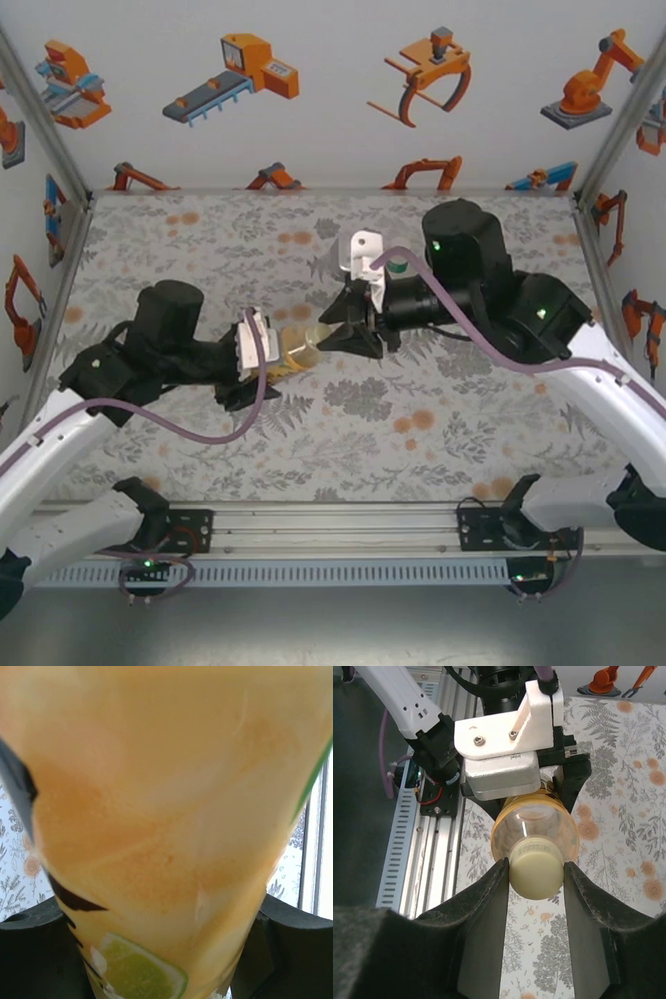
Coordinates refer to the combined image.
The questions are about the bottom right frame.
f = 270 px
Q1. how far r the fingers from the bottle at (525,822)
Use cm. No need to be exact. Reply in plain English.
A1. Straight-line range from the fingertips to the bottle at (525,822): 4 centimeters.

